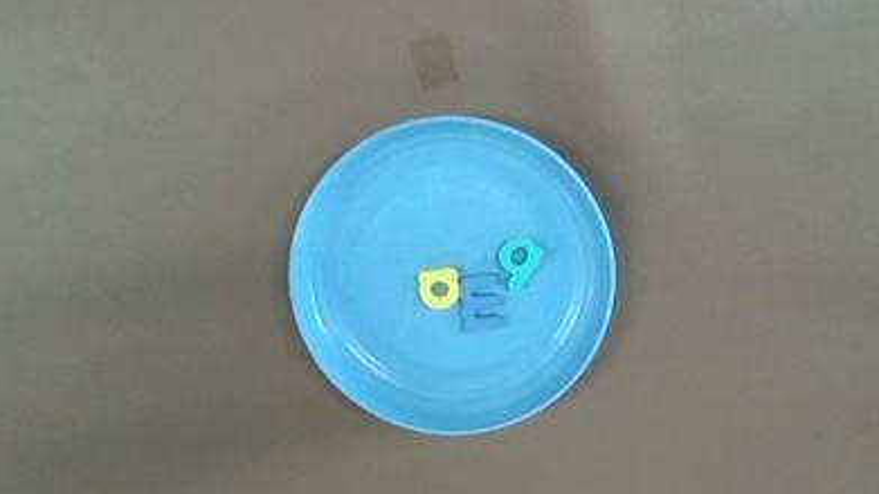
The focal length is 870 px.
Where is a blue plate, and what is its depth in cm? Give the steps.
Pixel: (457, 349)
Edges: (291, 276), (614, 276)
Size in the image = 614 - 291 = 323 px
Physical size ≈ 19.7 cm
Depth = focal length · physical size / size in the image = 870 · 19.7 / 323 = 53.1 cm
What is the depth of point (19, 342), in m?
0.556
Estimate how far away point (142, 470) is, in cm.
57.1
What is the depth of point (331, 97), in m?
0.533
